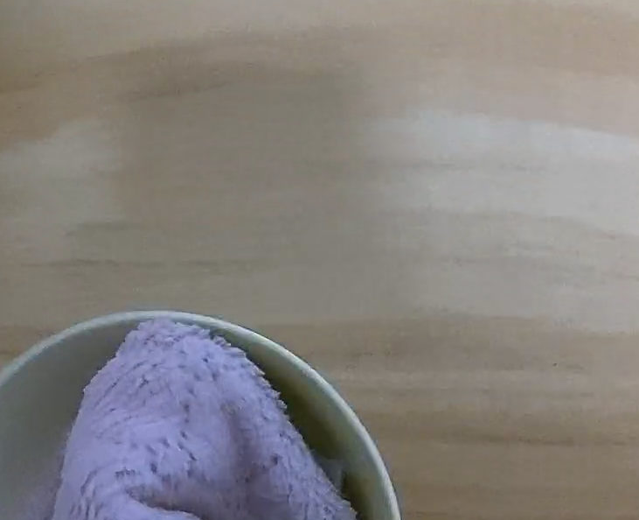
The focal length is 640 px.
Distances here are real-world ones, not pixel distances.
Q: Can you measure the spot at (475,63) to the spot at (65,36)? No need to be exact. Spell it out.
A: One hundred eighty-nine millimetres
Q: what is distance of the spot at (65,36) to the camera
No need to be exact. Spell it out.
A: Two hundred ninety millimetres
Q: What distance separates the spot at (413,64) from the camera? No need to be exact. Spell it out.
A: Two hundred sixty-seven millimetres
Q: How far off is the spot at (38,137) from whoever took this picture? No need to be exact. Spell it out.
A: Two hundred sixty-nine millimetres
Q: depth from camera for the spot at (475,63)
No need to be exact. Spell it out.
A: Two hundred sixty-six millimetres
Q: Out of the spot at (496,178) and the spot at (288,474), which is closer in?
A: The spot at (288,474)
Q: is the camera less than 130 millimetres away from the spot at (508,35)
Answer yes or no.
A: No
Q: What is the Euclidean distance between the spot at (288,474) and the spot at (496,178)? No need to be exact. Spell it out.
A: One hundred sixty-three millimetres
